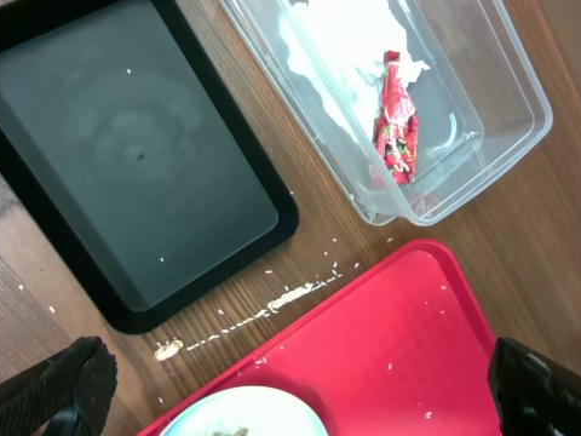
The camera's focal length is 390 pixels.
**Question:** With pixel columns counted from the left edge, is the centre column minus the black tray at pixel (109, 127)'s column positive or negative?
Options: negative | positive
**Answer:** positive

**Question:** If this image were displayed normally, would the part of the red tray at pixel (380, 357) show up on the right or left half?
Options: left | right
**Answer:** right

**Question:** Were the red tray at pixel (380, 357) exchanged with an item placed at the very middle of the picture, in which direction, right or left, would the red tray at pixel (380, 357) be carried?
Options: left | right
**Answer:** left

